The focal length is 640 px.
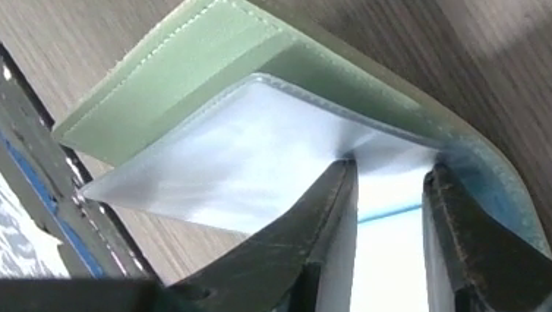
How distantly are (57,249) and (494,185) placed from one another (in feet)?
1.096

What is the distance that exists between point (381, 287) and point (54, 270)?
314mm

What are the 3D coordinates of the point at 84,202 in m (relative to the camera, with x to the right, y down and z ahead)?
(-0.095, 0.023, 0.350)

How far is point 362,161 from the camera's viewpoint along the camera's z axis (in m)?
0.144

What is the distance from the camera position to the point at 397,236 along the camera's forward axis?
0.555 feet

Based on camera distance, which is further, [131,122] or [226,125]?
[131,122]

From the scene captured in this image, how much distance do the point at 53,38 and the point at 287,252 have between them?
216 mm

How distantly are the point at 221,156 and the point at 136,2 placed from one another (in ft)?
0.285

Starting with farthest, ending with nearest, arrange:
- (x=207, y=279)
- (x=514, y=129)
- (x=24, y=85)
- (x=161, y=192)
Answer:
(x=24, y=85) → (x=161, y=192) → (x=514, y=129) → (x=207, y=279)

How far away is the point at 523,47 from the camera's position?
11.7 cm

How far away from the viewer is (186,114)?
0.153m

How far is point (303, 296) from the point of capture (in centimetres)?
7.7

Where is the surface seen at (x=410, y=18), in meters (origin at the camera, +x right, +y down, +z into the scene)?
(0.029, -0.030, 0.134)

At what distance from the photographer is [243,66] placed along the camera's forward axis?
129 millimetres

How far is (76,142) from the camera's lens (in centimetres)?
17.9

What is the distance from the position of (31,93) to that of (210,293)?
0.923 ft

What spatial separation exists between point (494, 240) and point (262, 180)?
0.260 feet

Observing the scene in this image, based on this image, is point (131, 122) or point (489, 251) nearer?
point (489, 251)

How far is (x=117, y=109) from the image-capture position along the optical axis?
156 mm

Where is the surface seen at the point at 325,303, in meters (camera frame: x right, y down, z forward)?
(0.007, 0.021, 0.093)

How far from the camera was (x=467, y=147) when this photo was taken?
0.129m

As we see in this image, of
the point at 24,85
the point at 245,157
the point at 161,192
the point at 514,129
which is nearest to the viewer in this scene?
the point at 514,129

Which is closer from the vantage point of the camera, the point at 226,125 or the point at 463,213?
the point at 463,213
